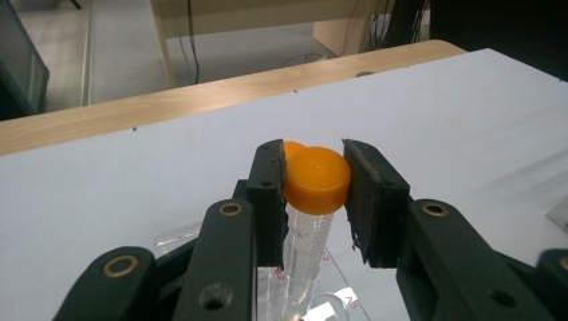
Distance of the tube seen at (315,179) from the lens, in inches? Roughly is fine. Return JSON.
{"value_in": 4}

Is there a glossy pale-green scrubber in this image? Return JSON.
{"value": false}

